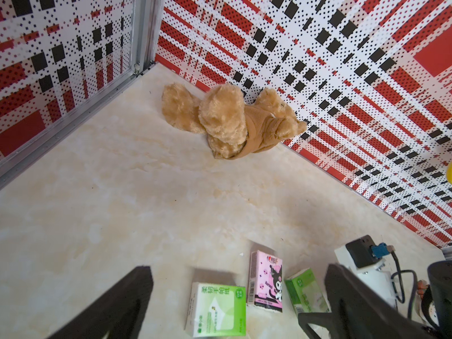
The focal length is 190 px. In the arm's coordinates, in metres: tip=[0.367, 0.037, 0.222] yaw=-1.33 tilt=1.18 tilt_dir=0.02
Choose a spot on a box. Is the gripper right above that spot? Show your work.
Box: pixel (217, 308)
Spot straight below the gripper: (159, 303)
Offset right in the picture ~ 0.069 m
Offset up in the picture ~ -0.006 m
Picture right, in the arm's axes = (cos(yaw), sin(yaw)) = (cos(-1.33), sin(-1.33)) = (0.238, -0.971)
Picture up, in the arm's axes = (-sin(yaw), cos(yaw)) = (0.971, 0.238)
Move = offset right * picture right + offset up * picture up = 0.069 * (0.238, -0.971) + (-0.006) * (0.971, 0.238) = (0.011, -0.068) m
Target = tip + move = (0.367, 0.037) + (0.011, -0.068) = (0.378, -0.031) m
Distance to move = sqrt(0.011**2 + (-0.068)**2) = 0.069 m
Lined up (within 0.02 m)? 0.069 >= 0.02, so no
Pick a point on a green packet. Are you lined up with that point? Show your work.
Green packet: pixel (306, 294)
Spot straight below the gripper: (159, 303)
Offset right in the picture ~ 0.228 m
Offset up in the picture ~ 0.015 m
Picture right, in the arm's axes = (cos(yaw), sin(yaw)) = (cos(-1.33), sin(-1.33)) = (0.238, -0.971)
Picture up, in the arm's axes = (-sin(yaw), cos(yaw)) = (0.971, 0.238)
Move = offset right * picture right + offset up * picture up = 0.228 * (0.238, -0.971) + 0.015 * (0.971, 0.238) = (0.069, -0.218) m
Target = tip + move = (0.367, 0.037) + (0.069, -0.218) = (0.436, -0.181) m
Distance to move = sqrt(0.069**2 + (-0.218)**2) = 0.229 m
Lined up (within 0.02 m)? 0.229 >= 0.02, so no
